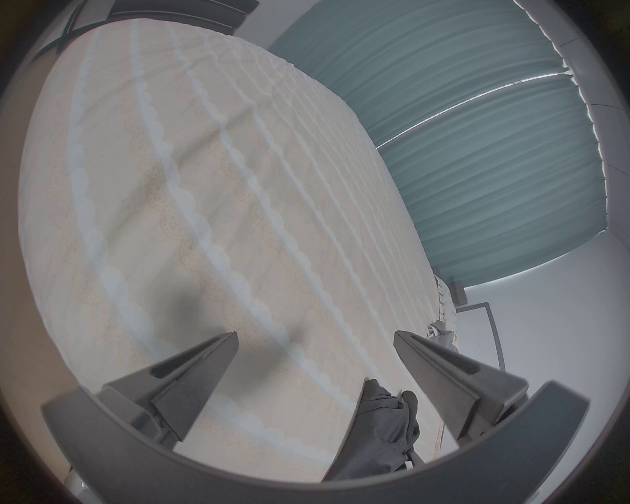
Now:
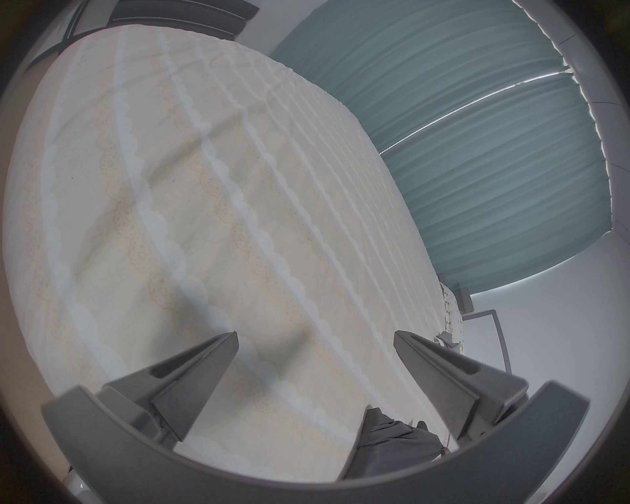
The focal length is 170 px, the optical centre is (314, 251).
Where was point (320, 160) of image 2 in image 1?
[321, 153]
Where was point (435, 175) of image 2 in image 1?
[431, 170]
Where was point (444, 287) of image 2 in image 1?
[438, 280]
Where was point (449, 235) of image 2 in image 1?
[444, 229]
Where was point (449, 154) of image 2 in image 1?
[445, 149]
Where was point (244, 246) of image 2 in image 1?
[259, 222]
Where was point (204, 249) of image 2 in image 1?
[227, 223]
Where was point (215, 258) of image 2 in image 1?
[236, 231]
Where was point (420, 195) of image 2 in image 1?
[415, 189]
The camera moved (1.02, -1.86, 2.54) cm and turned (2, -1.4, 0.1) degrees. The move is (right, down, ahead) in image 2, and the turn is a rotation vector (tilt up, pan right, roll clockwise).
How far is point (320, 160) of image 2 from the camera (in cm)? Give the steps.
In image 1: (321, 153)
Lens distortion: too large to triangulate
Depth ~ 29.8 cm
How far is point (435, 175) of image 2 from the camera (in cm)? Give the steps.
In image 1: (431, 170)
Lens distortion: too large to triangulate
Depth ~ 114.7 cm
